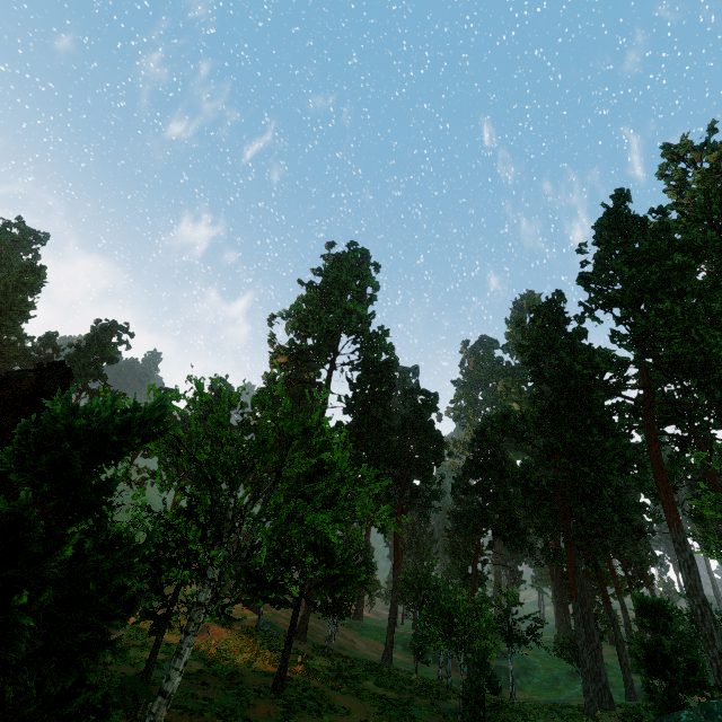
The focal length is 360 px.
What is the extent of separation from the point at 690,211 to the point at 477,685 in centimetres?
4971

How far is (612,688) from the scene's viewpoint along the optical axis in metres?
33.8

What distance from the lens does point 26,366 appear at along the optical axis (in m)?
50.3

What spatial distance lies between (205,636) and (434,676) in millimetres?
21662

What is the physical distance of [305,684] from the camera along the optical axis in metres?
17.9

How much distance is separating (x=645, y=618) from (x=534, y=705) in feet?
58.6

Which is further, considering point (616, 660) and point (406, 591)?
point (616, 660)

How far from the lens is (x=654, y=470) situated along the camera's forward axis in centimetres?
2705

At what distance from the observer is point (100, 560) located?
143 inches

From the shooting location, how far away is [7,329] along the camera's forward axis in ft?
162

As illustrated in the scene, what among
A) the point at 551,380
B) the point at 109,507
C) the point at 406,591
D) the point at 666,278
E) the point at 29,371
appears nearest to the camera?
the point at 109,507

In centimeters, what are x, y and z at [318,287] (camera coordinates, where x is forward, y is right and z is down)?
(5591, -655, -1144)

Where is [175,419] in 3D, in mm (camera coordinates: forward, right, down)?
(59219, -30442, 9531)

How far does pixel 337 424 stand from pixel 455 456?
135 ft

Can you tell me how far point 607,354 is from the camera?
116 ft

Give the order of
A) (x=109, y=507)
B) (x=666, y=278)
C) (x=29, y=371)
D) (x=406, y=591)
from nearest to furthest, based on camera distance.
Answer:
(x=109, y=507) → (x=29, y=371) → (x=666, y=278) → (x=406, y=591)

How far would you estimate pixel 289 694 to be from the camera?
16047 millimetres

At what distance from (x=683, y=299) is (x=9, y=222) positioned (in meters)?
94.1

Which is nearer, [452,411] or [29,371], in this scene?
[29,371]

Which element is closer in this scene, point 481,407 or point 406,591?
point 406,591

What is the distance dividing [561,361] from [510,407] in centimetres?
3845

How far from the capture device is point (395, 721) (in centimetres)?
1658

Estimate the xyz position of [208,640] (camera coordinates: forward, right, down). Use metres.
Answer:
(26.38, -11.17, 20.40)
